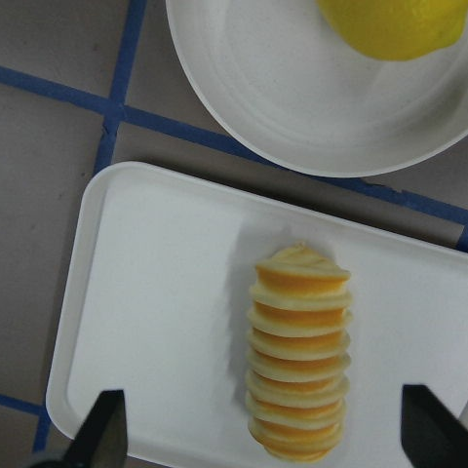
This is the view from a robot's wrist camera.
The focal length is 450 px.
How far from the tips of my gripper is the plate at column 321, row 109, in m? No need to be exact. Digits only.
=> 0.18
